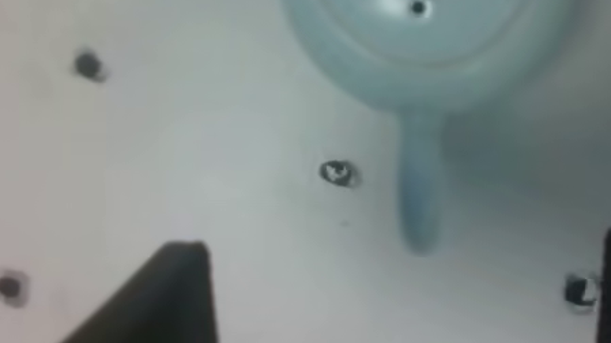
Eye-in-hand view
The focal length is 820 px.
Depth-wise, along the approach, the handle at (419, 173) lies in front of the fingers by 119 millimeters.
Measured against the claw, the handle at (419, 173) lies right.
